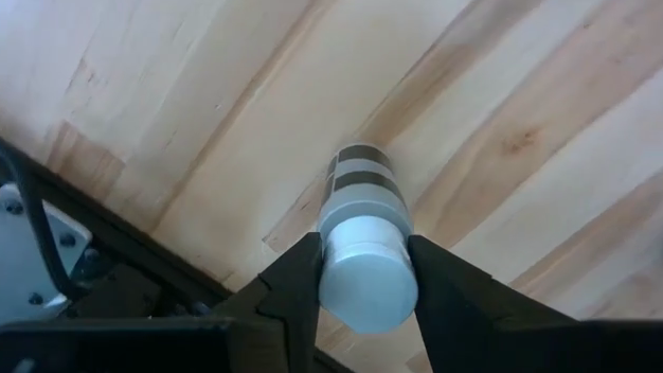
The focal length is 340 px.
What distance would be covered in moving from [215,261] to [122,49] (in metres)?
0.128

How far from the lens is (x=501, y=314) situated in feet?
0.196

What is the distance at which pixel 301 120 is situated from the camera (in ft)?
0.584

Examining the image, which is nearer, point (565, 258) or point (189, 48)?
point (189, 48)

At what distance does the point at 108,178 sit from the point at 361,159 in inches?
5.98

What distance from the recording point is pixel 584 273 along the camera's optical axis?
0.199 m

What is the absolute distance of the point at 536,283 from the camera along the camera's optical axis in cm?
20.4

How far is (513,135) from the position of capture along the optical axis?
0.566 ft

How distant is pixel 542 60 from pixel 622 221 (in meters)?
0.102

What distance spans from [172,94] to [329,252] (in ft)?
0.442

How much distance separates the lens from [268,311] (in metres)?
0.061

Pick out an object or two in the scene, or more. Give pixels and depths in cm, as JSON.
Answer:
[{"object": "small grey-banded paint bottle", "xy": [363, 221], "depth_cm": 10.0}]

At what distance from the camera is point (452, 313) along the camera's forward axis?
7.3 cm

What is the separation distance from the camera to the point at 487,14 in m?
0.153

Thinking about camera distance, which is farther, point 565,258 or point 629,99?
point 565,258

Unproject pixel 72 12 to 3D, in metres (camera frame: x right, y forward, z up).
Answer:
(-0.126, 0.166, 0.085)

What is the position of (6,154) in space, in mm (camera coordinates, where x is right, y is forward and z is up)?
(-148, 155, 15)
